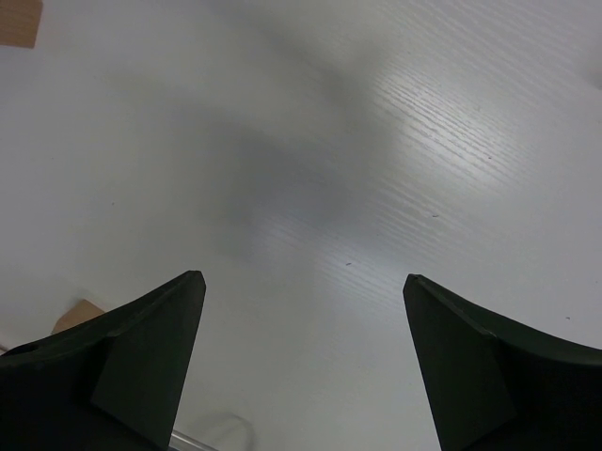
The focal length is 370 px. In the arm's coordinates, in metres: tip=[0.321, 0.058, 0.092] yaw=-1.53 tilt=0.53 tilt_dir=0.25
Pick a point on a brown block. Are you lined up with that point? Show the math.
Brown block: pixel (17, 35)
Going straight down, the gripper lands at: (321, 209)
Offset right in the image: about -0.190 m
Offset up in the image: about 0.109 m
Image right, in the arm's axes = (cos(yaw), sin(yaw)) = (cos(-1.53), sin(-1.53)) = (0.041, -0.999)
Image up, in the arm's axes = (-sin(yaw), cos(yaw)) = (0.999, 0.041)
Move = offset right * image right + offset up * image up = -0.190 * (0.041, -0.999) + 0.109 * (0.999, 0.041) = (0.101, 0.194) m
Goal = tip + move = (0.321, 0.058) + (0.101, 0.194) = (0.422, 0.252) m
Distance to move = sqrt(0.101^2 + 0.194^2) = 0.219 m
Lined up (within 0.02 m)? 0.219 >= 0.02, so no
